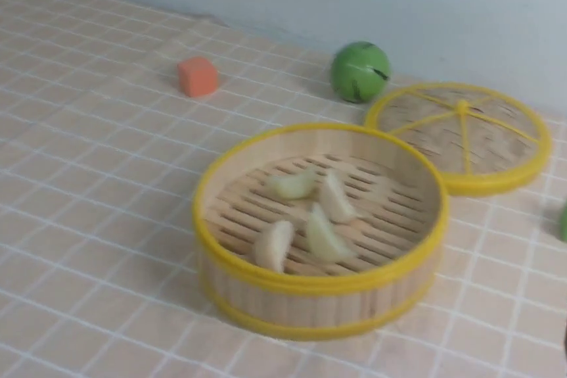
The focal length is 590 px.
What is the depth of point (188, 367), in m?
0.449
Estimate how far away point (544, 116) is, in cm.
77.0
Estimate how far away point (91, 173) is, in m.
0.631
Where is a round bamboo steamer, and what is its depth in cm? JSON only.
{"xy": [317, 302], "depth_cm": 44.8}
